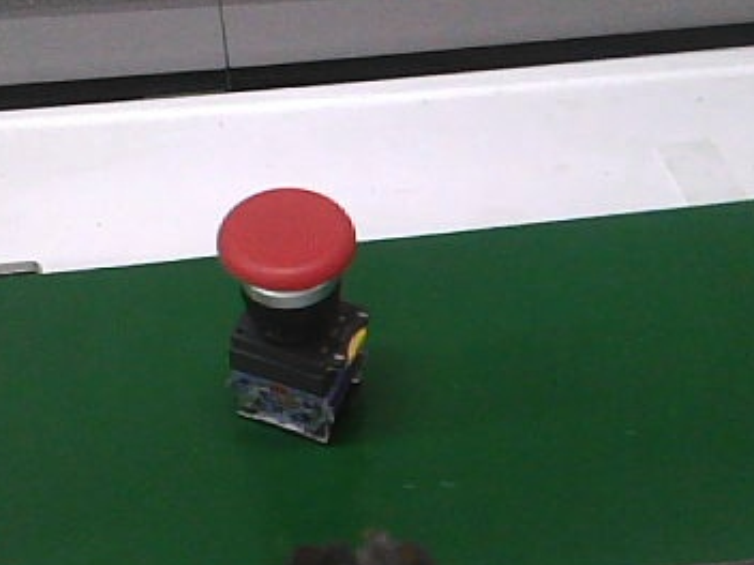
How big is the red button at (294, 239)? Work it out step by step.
Physical size ≈ 3.6 cm
Edge pixels: (219, 239), (354, 239)
Size in pixels = 354 - 219 = 135 px
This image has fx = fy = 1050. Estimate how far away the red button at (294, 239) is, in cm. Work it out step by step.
Distance = focal length * physical size / size in pixels = 1050 * 3.6 / 135 = 28.0 cm
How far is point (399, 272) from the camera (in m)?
0.38
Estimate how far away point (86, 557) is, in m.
0.31
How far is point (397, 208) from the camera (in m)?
0.50
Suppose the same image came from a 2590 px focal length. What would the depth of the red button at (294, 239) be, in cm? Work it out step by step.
Distance = focal length * physical size / size in pixels = 2590 * 3.6 / 135 = 69.1 cm
